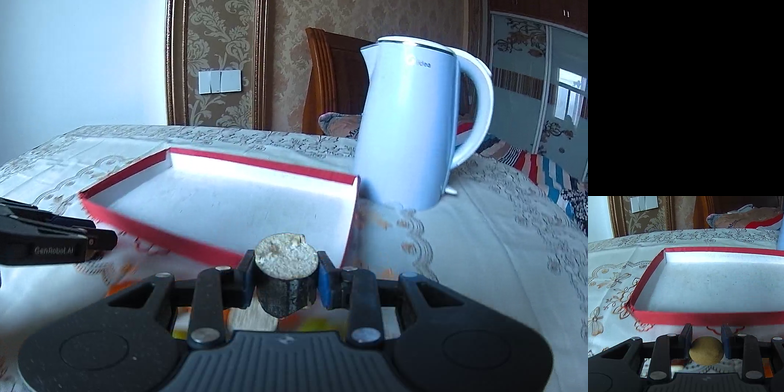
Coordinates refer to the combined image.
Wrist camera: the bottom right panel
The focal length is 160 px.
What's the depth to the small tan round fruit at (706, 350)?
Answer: 0.127 meters
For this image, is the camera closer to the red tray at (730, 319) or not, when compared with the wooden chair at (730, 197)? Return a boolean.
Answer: true
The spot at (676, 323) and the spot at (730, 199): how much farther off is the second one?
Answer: 0.999 meters
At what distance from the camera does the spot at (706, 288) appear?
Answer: 0.282 meters
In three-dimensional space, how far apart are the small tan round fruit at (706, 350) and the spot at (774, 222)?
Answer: 1.501 meters
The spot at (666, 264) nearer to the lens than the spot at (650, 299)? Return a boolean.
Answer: false
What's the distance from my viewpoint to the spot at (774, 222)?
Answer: 1.212 meters
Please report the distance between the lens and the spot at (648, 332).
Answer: 0.214 meters
